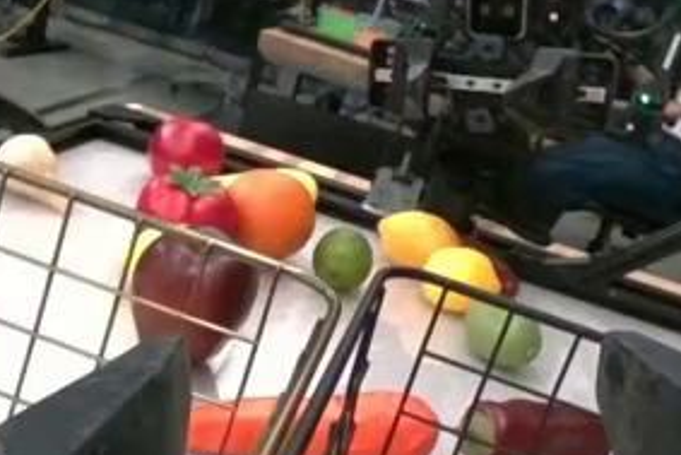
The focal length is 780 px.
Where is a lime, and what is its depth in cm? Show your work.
Pixel: (345, 256)
Opposite edges: (323, 279), (363, 239)
Size in pixels = sqrt((363 - 323)^2 + (279 - 239)^2) = 57 px
Physical size ≈ 4.5 cm
Depth = focal length * physical size / size in pixels = 780 * 4.5 / 57 = 61.6 cm
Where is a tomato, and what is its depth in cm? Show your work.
Pixel: (184, 143)
Opposite edges: (149, 148), (221, 145)
Size in pixels = sqrt((221 - 149)^2 + (148 - 145)^2) = 72 px
Physical size ≈ 6.4 cm
Depth = focal length * physical size / size in pixels = 780 * 6.4 / 72 = 69.3 cm
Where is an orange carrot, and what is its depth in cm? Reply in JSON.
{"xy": [210, 424], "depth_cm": 36.8}
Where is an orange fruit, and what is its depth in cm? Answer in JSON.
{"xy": [270, 196], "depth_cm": 59.0}
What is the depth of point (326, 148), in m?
2.035
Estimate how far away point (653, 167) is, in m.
2.282
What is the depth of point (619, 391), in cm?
10.0
